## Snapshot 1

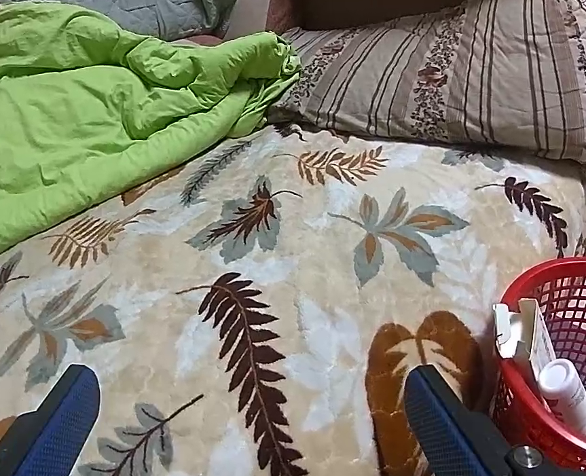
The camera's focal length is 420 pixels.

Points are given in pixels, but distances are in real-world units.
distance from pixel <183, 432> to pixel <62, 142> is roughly 59.5 cm
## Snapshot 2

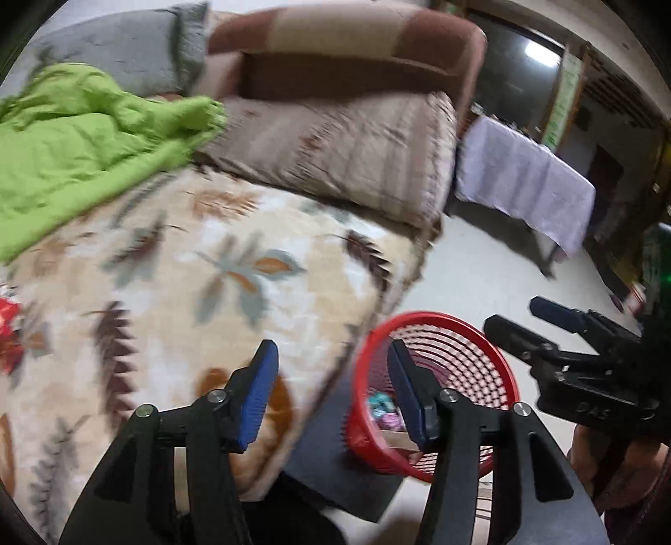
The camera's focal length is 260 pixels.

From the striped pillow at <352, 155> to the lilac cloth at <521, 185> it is 146.4 cm.
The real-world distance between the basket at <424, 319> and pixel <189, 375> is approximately 26.4 cm.
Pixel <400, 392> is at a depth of 9.5 cm.
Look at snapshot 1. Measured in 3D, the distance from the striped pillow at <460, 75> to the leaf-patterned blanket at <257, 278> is 44.8 cm.
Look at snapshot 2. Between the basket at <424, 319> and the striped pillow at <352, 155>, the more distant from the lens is the striped pillow.
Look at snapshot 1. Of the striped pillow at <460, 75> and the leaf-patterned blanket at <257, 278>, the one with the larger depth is the striped pillow.
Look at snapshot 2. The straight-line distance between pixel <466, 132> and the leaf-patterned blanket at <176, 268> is 173.0 cm.
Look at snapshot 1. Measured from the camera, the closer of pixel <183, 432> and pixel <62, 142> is pixel <183, 432>.
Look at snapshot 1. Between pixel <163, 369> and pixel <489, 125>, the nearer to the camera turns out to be pixel <163, 369>.
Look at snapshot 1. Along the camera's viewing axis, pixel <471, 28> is 59.1 cm out.
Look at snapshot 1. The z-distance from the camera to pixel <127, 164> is 62.5 cm.
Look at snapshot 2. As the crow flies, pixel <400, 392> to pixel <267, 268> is 25.5 cm.
